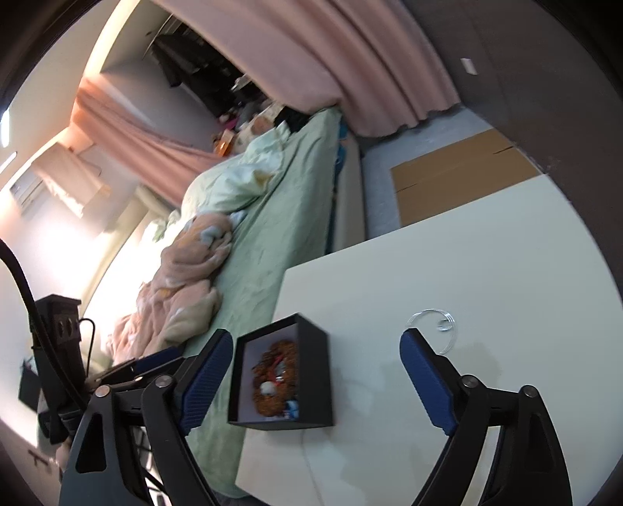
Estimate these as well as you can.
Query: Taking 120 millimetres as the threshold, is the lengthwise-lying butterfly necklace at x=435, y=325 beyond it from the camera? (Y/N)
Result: lengthwise-lying butterfly necklace not visible
Query: Could you estimate how far the point at x=255, y=243 is from the camera, in millimetres?
Result: 595
Query: what depth is the point at x=282, y=438 at
[millimetres]
Result: 227
